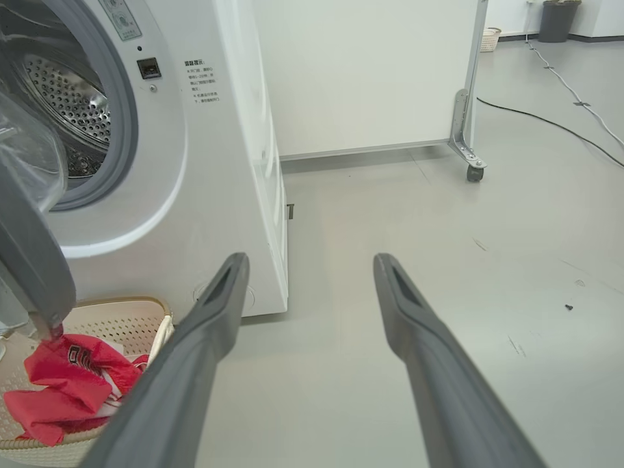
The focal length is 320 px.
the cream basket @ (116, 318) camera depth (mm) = 510
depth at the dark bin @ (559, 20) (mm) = 2386
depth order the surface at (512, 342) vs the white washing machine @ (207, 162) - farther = surface at (512, 342)
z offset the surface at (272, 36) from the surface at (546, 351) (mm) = 303
